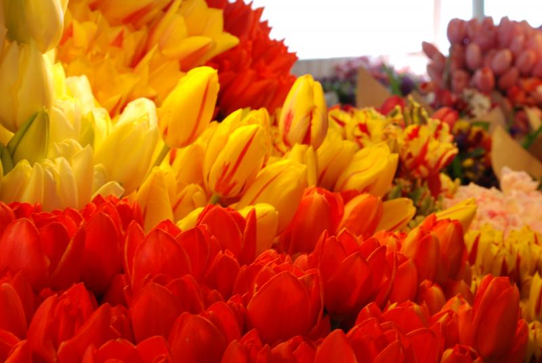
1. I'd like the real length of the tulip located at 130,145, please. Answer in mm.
61
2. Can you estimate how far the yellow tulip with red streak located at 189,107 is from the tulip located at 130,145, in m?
0.068
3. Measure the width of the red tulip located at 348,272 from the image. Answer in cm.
5.0
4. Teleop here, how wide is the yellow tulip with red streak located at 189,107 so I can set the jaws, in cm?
3.6
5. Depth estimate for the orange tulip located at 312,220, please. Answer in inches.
35.2
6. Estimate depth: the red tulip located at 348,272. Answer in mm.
757
